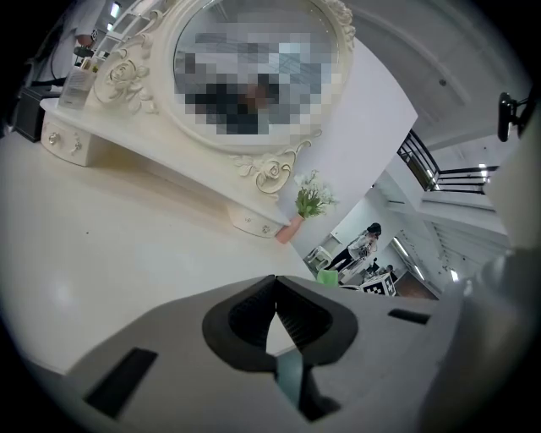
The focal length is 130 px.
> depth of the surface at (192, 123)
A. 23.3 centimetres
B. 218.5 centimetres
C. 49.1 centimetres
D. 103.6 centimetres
A
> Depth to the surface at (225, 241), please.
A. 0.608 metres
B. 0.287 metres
B
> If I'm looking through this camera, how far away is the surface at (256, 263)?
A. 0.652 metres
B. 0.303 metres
B
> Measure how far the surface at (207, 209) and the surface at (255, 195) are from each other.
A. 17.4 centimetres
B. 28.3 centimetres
A
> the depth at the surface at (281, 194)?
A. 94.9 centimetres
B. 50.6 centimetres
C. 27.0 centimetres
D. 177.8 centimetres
B
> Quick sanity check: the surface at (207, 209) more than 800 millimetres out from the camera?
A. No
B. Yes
A
